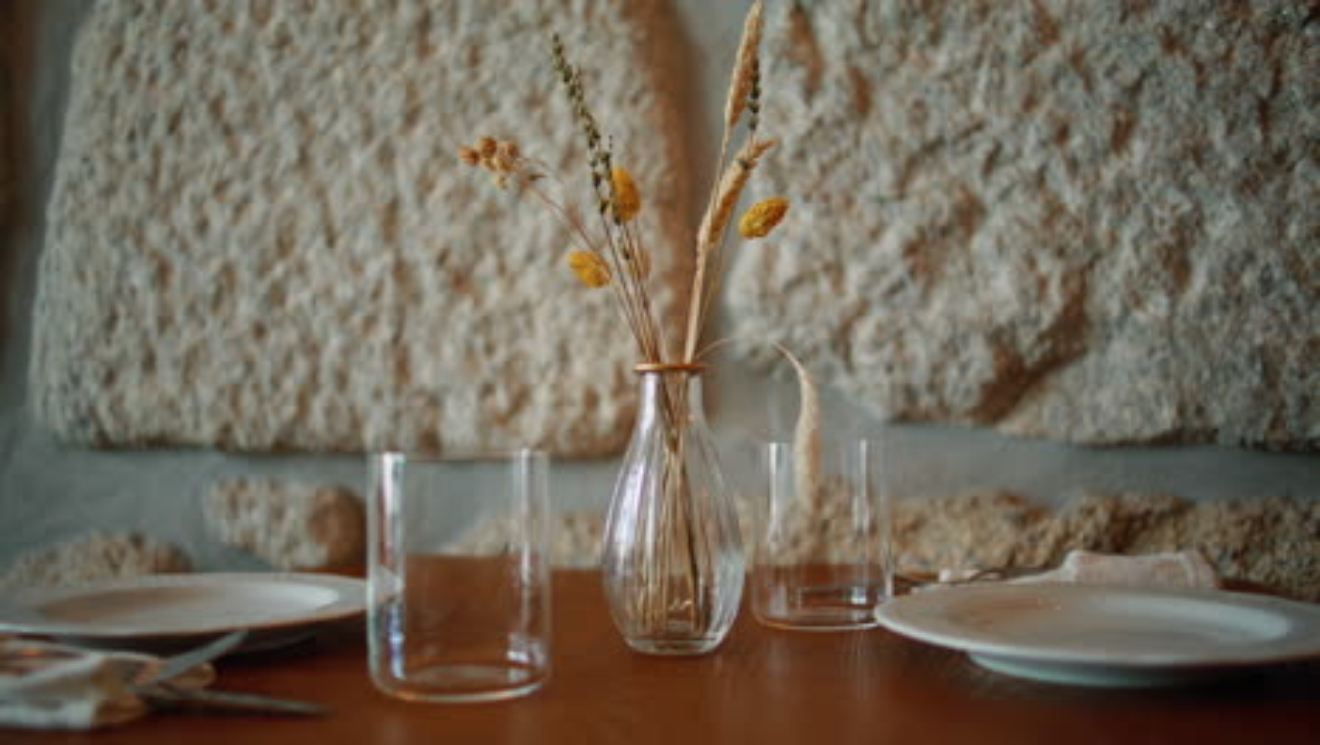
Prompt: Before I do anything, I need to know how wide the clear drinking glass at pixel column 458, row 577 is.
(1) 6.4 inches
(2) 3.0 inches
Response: (2) 3.0 inches

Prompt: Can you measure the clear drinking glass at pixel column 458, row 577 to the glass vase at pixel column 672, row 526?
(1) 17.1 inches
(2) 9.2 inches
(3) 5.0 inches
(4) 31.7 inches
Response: (3) 5.0 inches

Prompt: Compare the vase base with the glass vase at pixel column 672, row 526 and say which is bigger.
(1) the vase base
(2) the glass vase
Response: (2) the glass vase

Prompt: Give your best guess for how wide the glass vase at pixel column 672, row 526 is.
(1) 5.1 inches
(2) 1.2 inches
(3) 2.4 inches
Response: (3) 2.4 inches

